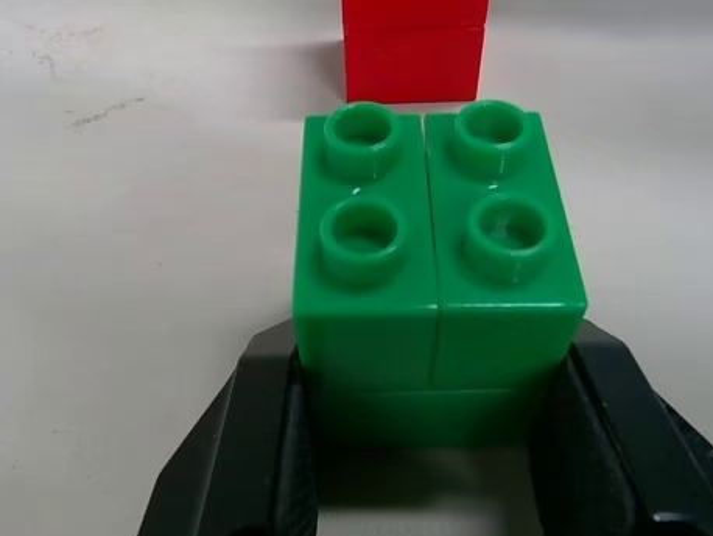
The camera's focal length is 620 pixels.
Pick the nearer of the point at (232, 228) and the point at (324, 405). The point at (324, 405)
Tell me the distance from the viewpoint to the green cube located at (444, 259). 73 millimeters
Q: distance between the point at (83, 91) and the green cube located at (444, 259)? 117 millimeters
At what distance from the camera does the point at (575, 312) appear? 68 millimeters
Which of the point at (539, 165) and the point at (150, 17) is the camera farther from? The point at (150, 17)
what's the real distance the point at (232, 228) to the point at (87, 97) 62 millimeters
